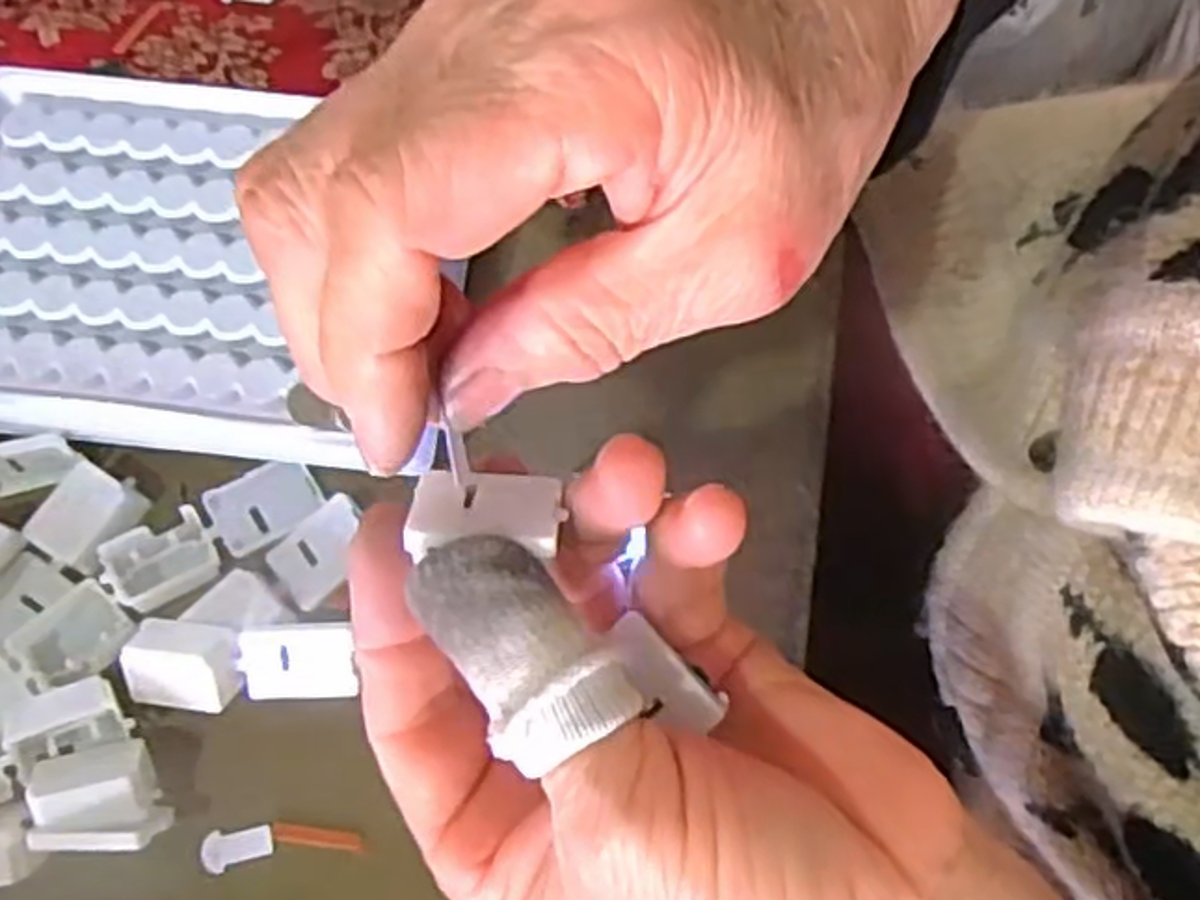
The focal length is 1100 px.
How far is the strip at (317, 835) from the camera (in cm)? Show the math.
Opposite edges: (271, 832), (363, 841)
True span ≈ 2.3 cm
Span in the image = √((363 − 271)² + (841 − 832)²) = 92 px
Depth = focal length × true span / span in the image = 1100 × 2.3 / 92 = 27.5 cm
